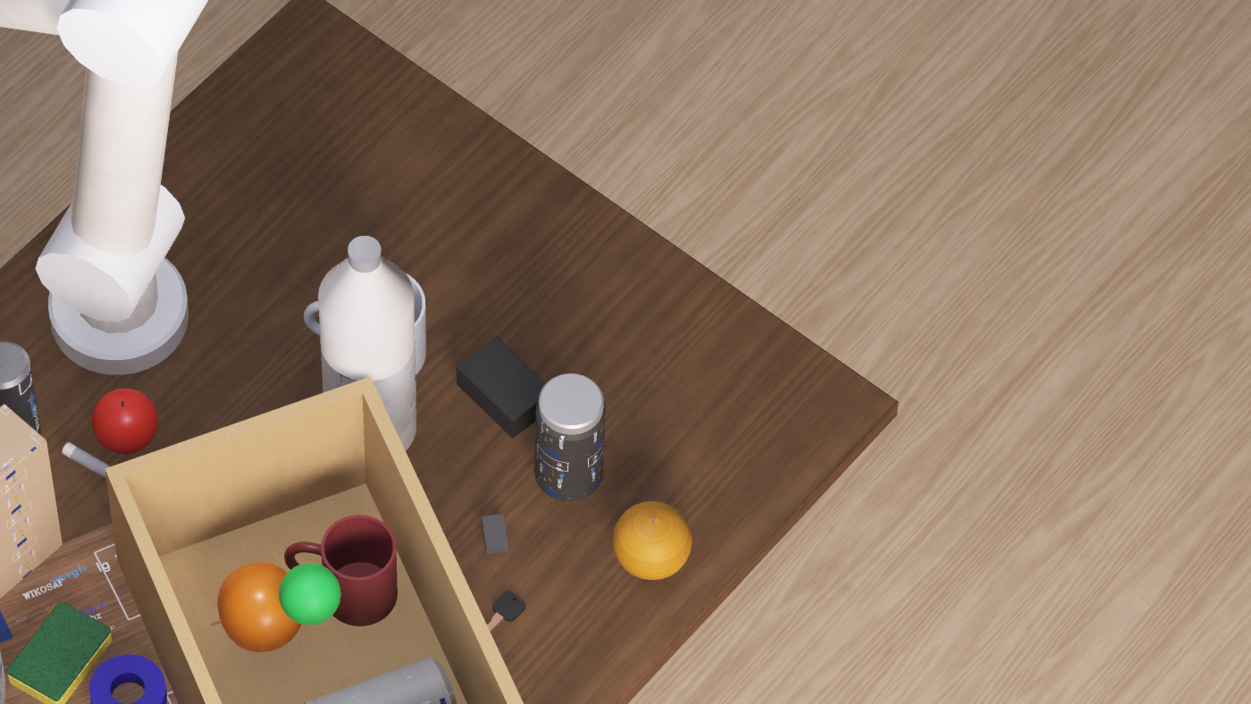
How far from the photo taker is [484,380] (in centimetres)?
441.2

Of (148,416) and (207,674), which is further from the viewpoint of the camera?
(148,416)

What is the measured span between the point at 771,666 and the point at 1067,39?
0.945 meters

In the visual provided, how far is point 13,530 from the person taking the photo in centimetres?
424.0

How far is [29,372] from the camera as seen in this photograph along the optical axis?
4296 mm

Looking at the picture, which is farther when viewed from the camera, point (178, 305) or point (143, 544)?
point (178, 305)

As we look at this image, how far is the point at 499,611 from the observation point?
169.85 inches

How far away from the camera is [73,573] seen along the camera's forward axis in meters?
4.326

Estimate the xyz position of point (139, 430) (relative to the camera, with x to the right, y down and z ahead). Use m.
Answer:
(-0.460, 0.074, 4.357)

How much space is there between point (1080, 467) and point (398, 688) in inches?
51.87

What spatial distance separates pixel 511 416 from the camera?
439.1 centimetres

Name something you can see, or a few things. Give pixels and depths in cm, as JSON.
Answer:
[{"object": "block", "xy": [494, 533], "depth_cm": 435.0}, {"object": "key", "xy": [506, 608], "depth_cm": 431.6}]

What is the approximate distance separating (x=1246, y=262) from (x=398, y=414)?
57.39 inches

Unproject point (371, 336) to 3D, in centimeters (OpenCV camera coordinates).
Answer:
(-23.2, -1.4, 420.0)

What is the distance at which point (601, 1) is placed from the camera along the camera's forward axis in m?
5.606

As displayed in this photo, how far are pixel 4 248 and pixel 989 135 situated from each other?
118.0cm

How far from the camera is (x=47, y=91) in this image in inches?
217.03

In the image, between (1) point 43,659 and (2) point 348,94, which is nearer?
(1) point 43,659
